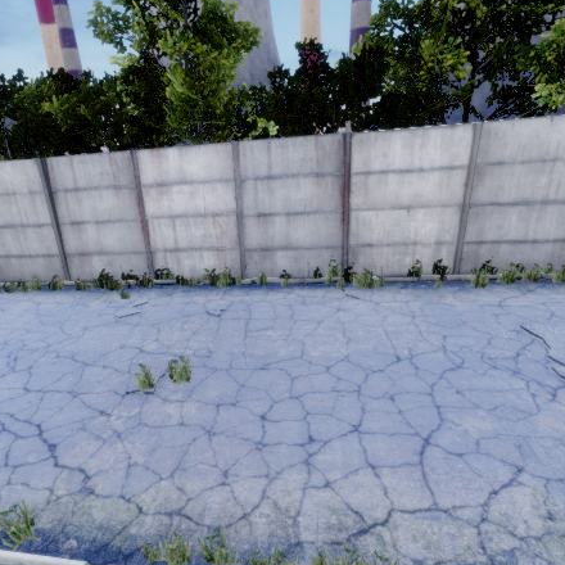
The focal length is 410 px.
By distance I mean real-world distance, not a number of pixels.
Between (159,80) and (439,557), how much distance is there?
543 inches

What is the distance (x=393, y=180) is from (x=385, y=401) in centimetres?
667

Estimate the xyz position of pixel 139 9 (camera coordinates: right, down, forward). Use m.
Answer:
(-4.19, -7.76, 12.48)

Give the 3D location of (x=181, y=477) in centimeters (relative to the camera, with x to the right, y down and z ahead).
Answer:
(-119, 229, 450)

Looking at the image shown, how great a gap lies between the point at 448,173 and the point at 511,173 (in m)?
1.43

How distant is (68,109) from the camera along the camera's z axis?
13367 mm

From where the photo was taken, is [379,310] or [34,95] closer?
[379,310]

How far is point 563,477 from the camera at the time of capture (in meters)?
4.50

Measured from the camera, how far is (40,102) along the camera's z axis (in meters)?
13.8

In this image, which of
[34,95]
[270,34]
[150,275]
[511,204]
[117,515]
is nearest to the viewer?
[117,515]

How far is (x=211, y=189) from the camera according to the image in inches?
461

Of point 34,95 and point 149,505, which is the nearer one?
point 149,505

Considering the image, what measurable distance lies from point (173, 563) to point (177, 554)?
0.08m

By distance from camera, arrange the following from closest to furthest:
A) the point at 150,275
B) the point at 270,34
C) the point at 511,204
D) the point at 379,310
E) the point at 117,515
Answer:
the point at 117,515 → the point at 379,310 → the point at 511,204 → the point at 150,275 → the point at 270,34

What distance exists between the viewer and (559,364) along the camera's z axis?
22.6ft

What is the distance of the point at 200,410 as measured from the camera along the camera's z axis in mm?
5812

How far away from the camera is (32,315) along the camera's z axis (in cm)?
1006

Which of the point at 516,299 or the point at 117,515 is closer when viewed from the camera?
the point at 117,515

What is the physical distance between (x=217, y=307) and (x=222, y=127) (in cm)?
632

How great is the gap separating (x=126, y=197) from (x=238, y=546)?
10616 mm

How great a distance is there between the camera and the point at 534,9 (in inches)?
584

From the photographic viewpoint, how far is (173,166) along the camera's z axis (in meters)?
11.6

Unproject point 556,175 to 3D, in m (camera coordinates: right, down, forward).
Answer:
(6.38, -2.43, 10.68)
